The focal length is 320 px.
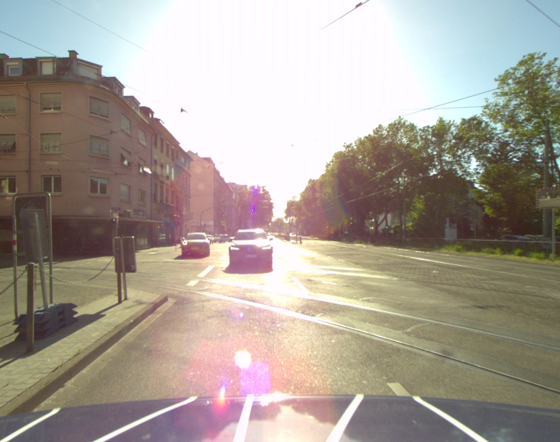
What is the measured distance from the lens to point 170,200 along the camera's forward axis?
1625 inches

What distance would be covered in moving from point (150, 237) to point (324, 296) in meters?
29.3

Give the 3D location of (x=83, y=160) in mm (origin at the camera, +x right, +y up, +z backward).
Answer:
(-14817, 4549, -23174)

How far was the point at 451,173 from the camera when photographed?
45.0m

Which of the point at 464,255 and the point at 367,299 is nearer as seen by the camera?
the point at 367,299

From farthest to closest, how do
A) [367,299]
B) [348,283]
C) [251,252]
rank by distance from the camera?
[251,252] → [348,283] → [367,299]

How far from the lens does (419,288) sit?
31.8 ft

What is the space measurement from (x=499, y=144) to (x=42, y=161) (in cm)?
4002

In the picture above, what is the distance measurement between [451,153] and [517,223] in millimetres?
25274

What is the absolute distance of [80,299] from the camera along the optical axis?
305 inches

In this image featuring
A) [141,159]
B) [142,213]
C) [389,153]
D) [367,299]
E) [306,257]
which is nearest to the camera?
[367,299]

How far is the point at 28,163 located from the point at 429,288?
27.1m

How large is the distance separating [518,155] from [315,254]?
24142mm

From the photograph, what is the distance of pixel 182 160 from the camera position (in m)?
48.0

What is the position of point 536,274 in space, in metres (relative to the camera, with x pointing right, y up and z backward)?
(9.72, -2.07, -13.30)

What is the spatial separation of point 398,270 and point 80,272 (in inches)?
535

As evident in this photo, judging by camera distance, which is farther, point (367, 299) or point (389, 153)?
point (389, 153)

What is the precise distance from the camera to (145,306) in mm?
6381

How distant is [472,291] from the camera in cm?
917

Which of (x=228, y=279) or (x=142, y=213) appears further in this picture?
(x=142, y=213)

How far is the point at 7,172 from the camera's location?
2262 cm

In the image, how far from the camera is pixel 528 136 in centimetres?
3115

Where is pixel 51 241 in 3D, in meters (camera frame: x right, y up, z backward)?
(-18.53, -1.65, -24.41)
